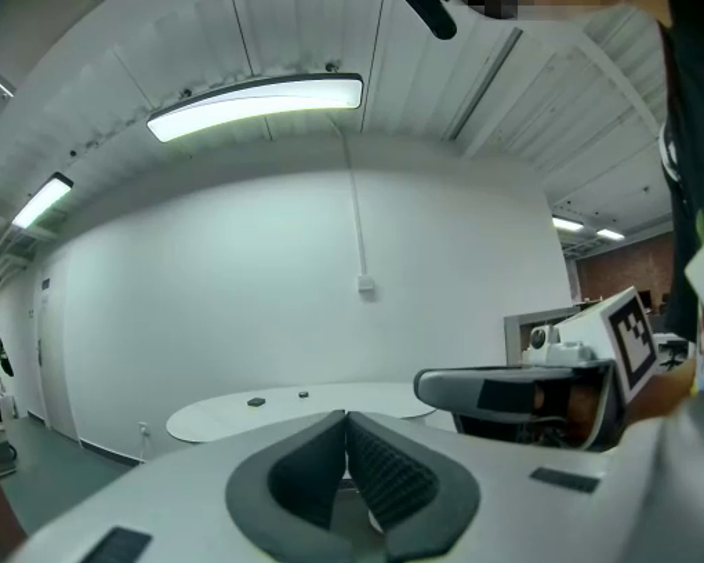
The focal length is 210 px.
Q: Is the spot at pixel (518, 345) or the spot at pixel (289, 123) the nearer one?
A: the spot at pixel (518, 345)
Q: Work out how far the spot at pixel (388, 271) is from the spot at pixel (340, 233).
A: 0.39 m
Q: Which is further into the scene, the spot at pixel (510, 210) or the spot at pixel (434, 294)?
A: the spot at pixel (510, 210)
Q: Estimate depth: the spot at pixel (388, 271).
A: 1.33 m
